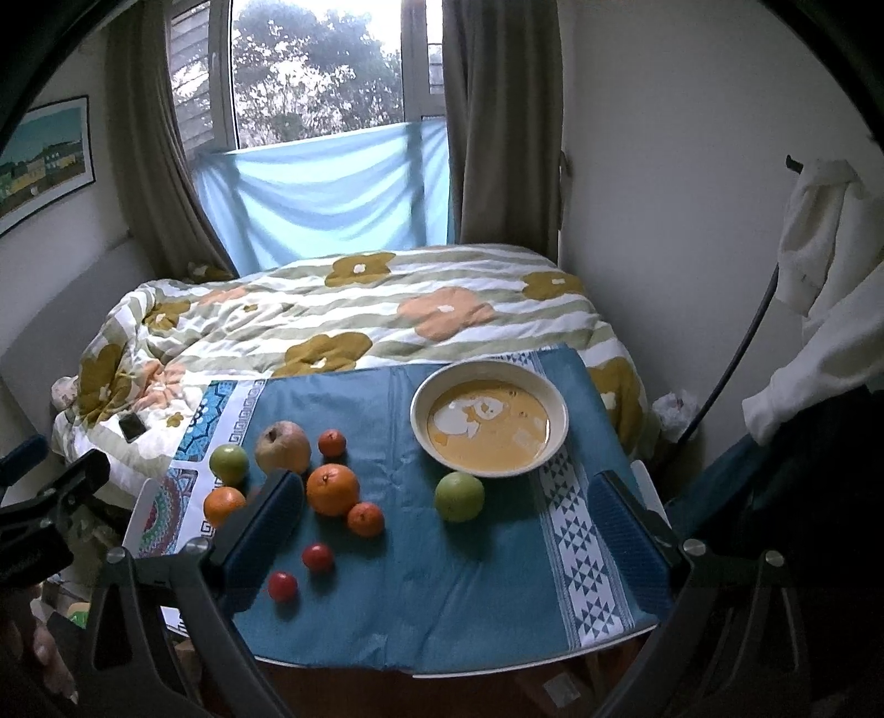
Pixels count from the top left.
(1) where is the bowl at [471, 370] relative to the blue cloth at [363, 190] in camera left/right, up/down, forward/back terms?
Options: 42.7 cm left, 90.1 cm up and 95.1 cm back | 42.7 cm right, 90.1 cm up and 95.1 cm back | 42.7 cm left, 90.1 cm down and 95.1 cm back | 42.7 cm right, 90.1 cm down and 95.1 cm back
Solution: 42.7 cm right, 90.1 cm down and 95.1 cm back
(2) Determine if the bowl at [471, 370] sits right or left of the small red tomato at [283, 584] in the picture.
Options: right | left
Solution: right
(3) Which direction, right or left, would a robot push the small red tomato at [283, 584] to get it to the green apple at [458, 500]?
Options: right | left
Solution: right
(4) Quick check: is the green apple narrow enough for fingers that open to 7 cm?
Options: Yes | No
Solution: Yes
